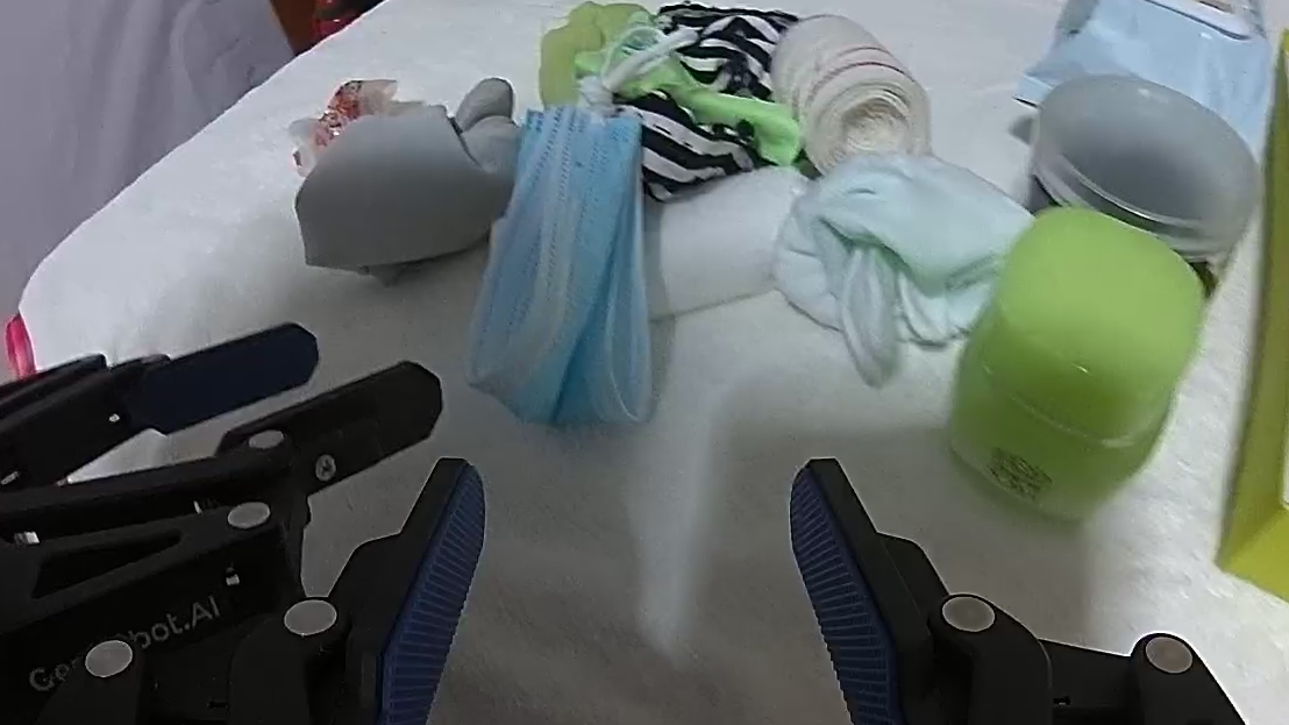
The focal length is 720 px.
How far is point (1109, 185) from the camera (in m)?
0.144
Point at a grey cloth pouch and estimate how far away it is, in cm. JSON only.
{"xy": [391, 203], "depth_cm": 22.6}
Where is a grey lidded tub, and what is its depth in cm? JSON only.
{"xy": [1147, 162], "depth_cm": 14.7}
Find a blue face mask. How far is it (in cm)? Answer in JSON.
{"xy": [571, 284], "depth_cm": 17.4}
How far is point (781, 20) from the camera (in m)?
0.280
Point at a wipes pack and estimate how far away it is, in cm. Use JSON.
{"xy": [1159, 22], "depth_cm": 18.0}
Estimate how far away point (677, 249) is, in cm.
20.7
